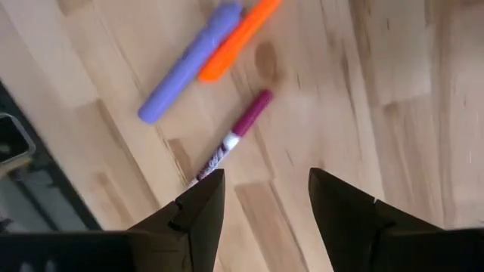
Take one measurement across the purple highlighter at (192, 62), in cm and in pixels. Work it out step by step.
Actual span ≈ 1.6 cm
Edge pixels: (183, 55), (200, 69)
Span in the image = √((200 - 183)² + (69 - 55)²) = 22 px
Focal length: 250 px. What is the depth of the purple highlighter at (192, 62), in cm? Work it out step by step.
Distance from the camera = focal length × actual span / span in the image = 250 × 1.6 / 22 = 18.2 cm
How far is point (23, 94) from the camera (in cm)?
23.9
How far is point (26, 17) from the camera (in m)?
0.208
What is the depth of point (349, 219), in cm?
7.1
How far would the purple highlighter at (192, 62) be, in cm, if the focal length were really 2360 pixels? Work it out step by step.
Distance from the camera = focal length × actual span / span in the image = 2360 × 1.6 / 22 = 171.6 cm
